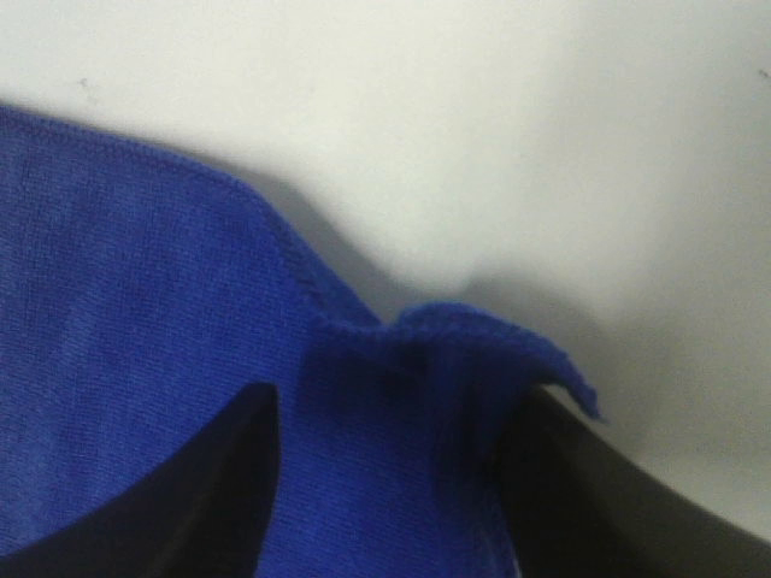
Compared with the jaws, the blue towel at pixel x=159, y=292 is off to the left.
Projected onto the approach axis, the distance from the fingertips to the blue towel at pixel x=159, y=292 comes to 2.7 centimeters.
